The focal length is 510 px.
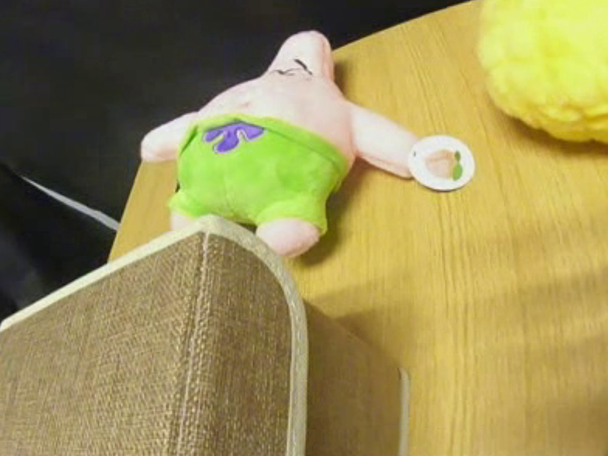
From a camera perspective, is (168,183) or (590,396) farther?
(168,183)

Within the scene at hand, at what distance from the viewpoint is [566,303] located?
0.850ft

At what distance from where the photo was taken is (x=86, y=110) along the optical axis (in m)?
0.803

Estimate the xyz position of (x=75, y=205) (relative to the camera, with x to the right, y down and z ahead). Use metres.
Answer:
(-0.466, -0.070, 0.985)

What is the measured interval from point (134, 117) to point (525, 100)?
0.695m

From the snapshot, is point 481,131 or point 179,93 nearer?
point 481,131

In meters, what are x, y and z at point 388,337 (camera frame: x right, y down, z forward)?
(0.055, 0.077, 0.315)

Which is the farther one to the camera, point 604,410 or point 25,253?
point 25,253

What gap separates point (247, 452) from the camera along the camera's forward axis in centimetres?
14.2

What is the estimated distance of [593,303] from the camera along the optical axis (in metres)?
0.249

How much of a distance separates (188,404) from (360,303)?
22.0cm

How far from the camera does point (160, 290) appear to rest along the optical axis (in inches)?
6.97

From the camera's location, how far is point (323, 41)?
0.500 meters

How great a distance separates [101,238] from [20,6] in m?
0.569

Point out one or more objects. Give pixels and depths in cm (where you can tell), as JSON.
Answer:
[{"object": "pink plush toy", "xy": [269, 155], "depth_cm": 34.9}, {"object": "yellow plush", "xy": [594, 50]}, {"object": "round wooden table", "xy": [601, 289], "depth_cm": 25.1}, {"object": "small round tag", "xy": [442, 163], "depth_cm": 36.4}]

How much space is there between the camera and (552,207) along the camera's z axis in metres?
0.301

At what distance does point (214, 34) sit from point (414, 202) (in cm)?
47.0

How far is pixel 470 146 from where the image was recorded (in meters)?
0.372
